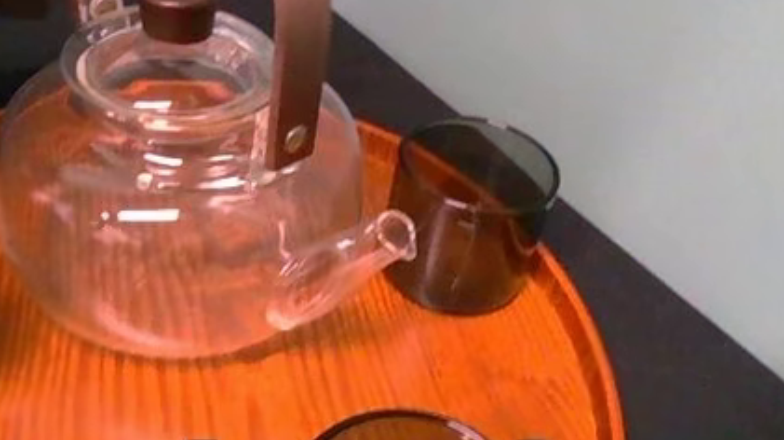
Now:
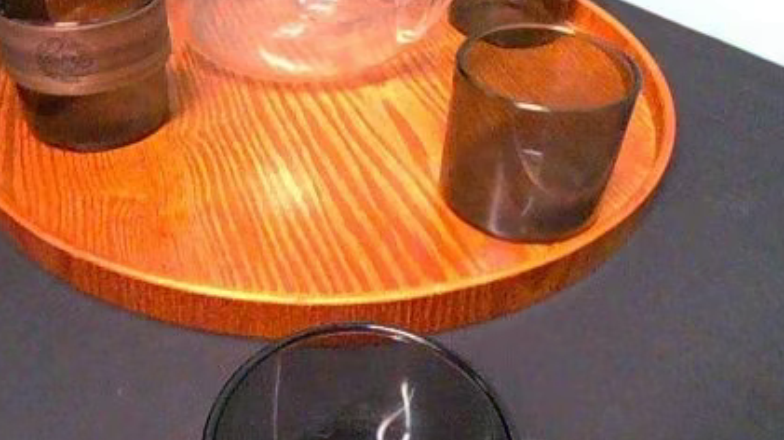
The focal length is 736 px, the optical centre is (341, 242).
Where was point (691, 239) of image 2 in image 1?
out of view
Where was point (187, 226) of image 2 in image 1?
out of view
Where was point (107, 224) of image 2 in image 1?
out of view
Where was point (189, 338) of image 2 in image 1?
out of view
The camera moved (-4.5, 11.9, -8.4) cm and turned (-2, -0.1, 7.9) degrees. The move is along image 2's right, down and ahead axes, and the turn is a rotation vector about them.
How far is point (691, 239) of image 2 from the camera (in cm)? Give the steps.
Match in image 1: out of view, so can't triangulate
Depth by eye ≈ 28.5 cm
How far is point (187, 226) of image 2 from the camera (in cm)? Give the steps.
Match in image 1: out of view, so can't triangulate
Depth by eye ≈ 28.1 cm
